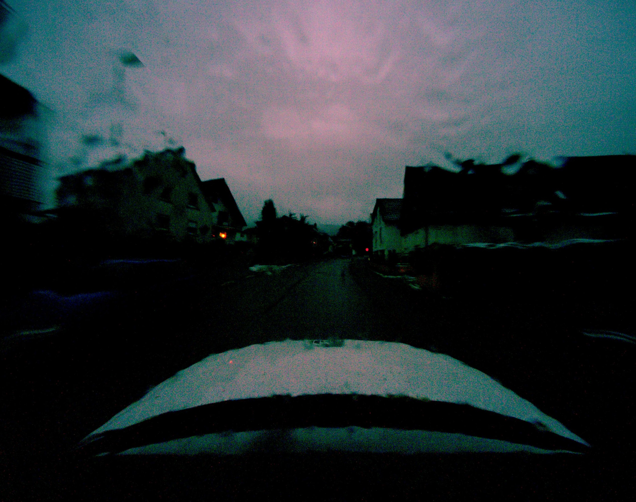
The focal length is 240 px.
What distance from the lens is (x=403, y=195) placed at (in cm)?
2342

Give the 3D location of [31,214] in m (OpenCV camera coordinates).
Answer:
(-7.53, -0.90, 6.16)

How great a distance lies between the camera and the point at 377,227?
3259cm

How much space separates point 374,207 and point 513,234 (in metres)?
19.4

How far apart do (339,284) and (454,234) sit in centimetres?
1131

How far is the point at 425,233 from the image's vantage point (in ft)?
58.5

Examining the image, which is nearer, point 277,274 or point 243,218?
point 277,274

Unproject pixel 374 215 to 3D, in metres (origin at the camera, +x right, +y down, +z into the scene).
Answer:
(7.63, -4.87, 34.65)

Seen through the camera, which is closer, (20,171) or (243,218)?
(20,171)

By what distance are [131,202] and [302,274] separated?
13712 mm

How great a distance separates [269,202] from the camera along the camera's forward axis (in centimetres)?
3672

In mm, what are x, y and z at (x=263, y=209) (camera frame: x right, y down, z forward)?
(-9601, -6428, 38619)

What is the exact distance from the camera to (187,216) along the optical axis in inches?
861

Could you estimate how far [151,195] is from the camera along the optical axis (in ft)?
61.6

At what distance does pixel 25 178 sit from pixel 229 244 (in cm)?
3538

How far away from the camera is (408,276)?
13.1 metres

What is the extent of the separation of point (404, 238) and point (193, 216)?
20762mm

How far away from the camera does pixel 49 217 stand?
6.59 m

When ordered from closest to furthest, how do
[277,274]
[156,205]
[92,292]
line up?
[92,292] → [277,274] → [156,205]

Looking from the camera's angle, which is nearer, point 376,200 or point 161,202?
point 161,202

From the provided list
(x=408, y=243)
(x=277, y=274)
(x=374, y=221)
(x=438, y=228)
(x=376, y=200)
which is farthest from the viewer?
(x=374, y=221)

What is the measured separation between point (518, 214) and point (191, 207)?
25780 mm

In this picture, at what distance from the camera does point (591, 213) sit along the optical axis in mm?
14078
